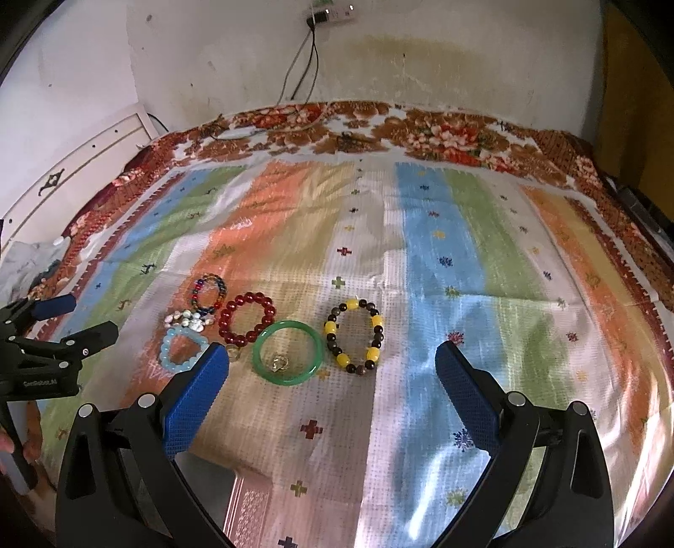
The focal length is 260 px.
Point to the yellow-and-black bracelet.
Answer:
(355, 336)

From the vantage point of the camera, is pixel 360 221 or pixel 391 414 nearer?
pixel 391 414

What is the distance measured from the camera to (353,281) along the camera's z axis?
12.46 inches

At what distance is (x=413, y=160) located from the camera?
1.916 feet

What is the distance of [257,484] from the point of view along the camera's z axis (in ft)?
0.452

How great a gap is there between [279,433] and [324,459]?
0.049 metres

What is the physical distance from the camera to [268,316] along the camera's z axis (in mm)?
287

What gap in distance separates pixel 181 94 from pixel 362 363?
4.219ft

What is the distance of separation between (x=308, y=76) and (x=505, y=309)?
966 mm

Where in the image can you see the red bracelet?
(247,318)

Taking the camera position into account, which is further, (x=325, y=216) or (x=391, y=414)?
(x=325, y=216)

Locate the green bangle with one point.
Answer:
[289, 352]

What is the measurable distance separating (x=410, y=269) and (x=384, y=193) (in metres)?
0.207

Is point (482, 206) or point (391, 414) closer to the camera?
point (391, 414)

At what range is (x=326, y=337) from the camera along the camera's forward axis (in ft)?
0.889

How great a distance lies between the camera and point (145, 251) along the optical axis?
0.400 metres

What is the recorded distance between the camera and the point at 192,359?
9.84 inches

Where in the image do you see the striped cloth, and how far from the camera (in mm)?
(430, 261), 335 mm

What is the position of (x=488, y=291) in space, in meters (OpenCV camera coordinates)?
(0.201, 0.020, 0.298)

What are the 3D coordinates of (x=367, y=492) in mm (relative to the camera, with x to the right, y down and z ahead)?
(26, 172, 153)

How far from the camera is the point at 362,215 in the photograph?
0.419 meters
